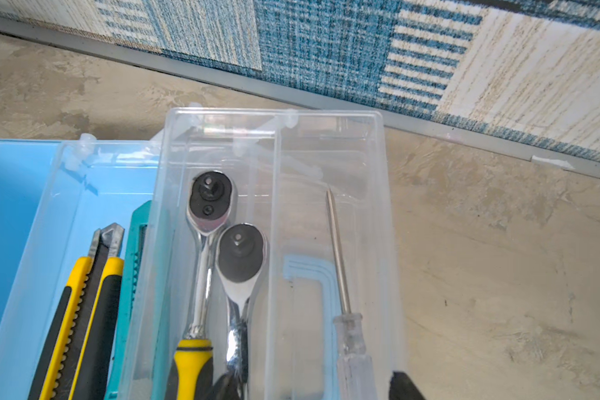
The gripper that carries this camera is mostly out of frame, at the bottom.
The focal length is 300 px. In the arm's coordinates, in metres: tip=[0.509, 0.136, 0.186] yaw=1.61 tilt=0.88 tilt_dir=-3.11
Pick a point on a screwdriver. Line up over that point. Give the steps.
Screwdriver: pixel (359, 394)
Where the gripper would land: (308, 376)
Error right in the image ≈ 0.023 m
Error up in the image ≈ -0.004 m
Image right, in the arm's axes = (cos(yaw), sin(yaw)) = (cos(1.61), sin(1.61)) = (-0.039, 0.999)
Image up, in the arm's axes = (-sin(yaw), cos(yaw)) = (-0.999, -0.039)
Move = error right × image right + error up × image up = 0.023 × (-0.039, 0.999) + (-0.004) × (-0.999, -0.039) = (0.003, 0.023) m
New position = tip + move = (0.509, 0.136) + (0.003, 0.023) = (0.512, 0.159) m
Distance to move = √(0.003² + 0.023²) = 0.023 m
Already lined up (within 0.02 m)? 0.023 ≥ 0.02, so no
